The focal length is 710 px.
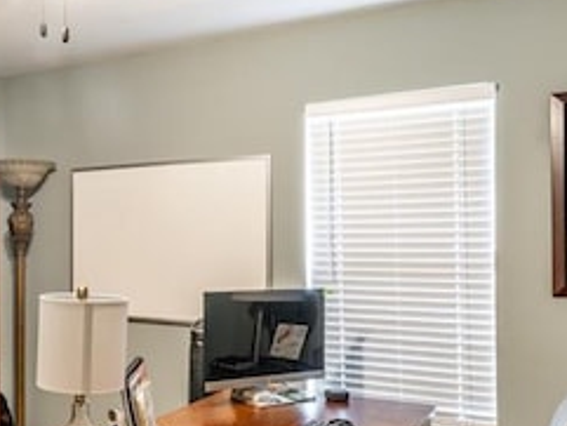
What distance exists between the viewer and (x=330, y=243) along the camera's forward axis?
361 cm

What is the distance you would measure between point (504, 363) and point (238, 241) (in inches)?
52.4

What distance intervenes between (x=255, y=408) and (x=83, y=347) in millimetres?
1214

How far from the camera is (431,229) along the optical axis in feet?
11.3

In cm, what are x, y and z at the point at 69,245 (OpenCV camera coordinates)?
(-131, 20, 416)

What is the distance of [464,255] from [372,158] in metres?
0.60

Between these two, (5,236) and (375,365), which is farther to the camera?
(5,236)

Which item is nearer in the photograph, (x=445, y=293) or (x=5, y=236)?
(x=445, y=293)

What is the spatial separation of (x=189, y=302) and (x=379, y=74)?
1.50 meters

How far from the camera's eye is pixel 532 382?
325 cm

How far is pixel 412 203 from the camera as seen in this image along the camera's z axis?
3472mm

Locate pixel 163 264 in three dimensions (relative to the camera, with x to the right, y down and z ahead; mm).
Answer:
(-680, 291, 3893)

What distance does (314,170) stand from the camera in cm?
365

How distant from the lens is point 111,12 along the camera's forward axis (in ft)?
10.7

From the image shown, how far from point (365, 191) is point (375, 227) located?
0.17 metres

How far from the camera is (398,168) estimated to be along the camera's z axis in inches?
138

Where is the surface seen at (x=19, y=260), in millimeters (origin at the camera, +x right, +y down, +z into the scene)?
(-1661, 296, 4213)

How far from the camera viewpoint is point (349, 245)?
3.57 meters

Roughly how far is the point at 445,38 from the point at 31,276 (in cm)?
270

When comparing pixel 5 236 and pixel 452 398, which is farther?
pixel 5 236

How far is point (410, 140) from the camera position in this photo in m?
3.49
